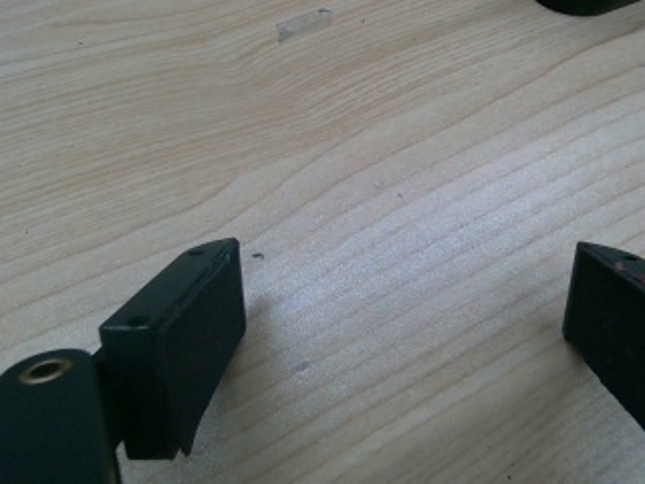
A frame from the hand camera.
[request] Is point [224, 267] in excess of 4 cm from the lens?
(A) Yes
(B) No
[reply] A
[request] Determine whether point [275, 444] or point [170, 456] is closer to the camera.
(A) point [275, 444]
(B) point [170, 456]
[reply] B
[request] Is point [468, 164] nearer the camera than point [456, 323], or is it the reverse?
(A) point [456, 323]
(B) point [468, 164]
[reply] A
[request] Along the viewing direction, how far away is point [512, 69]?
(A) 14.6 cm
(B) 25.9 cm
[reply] A
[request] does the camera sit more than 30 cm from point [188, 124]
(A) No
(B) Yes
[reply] A
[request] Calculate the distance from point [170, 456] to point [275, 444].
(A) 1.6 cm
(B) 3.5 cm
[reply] B
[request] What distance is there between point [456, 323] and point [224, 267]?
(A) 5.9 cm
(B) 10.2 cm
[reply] A
